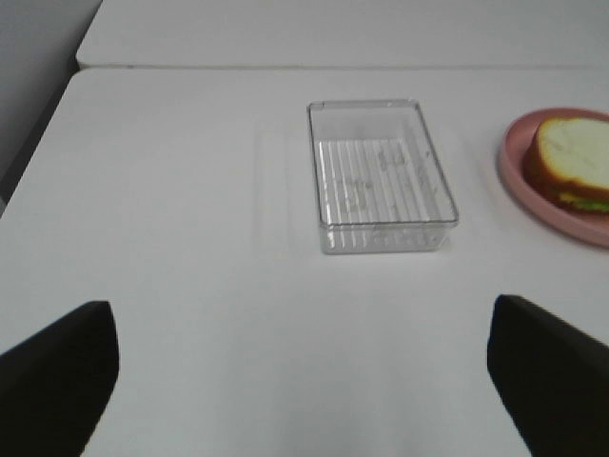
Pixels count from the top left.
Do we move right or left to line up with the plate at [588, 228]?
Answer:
Right.
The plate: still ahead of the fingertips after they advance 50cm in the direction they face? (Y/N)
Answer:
N.
